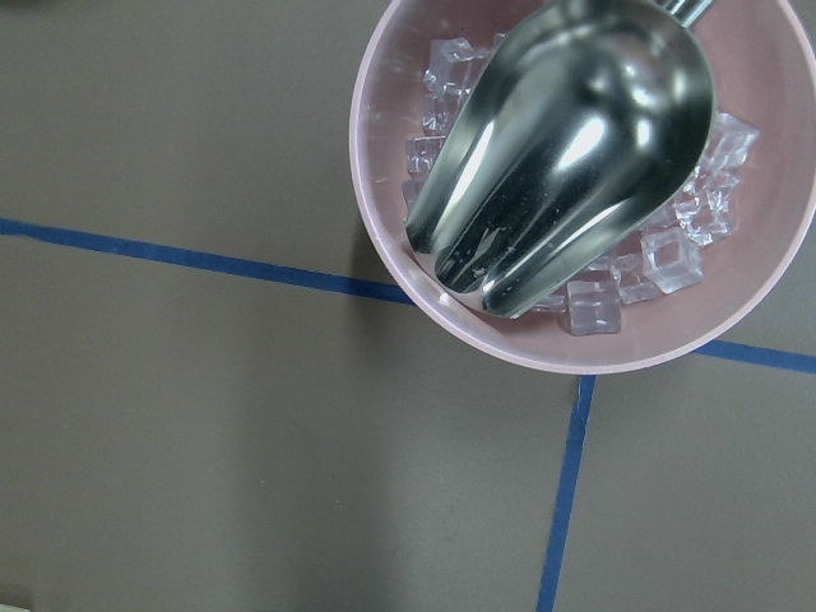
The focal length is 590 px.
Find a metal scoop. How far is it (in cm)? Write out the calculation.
Pixel: (579, 133)
Opposite edges: (475, 88), (668, 197)
Span in pixels = sqrt((668 - 475)^2 + (197 - 88)^2) = 222 px
True span ≈ 9.8 cm
Depth = focal length * true span / span in pixels = 590 * 9.8 / 222 = 26.0 cm
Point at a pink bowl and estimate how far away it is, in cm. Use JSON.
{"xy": [760, 56], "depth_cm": 27.0}
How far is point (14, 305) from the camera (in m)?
0.358
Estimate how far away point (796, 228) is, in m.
0.253
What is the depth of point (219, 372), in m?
0.355
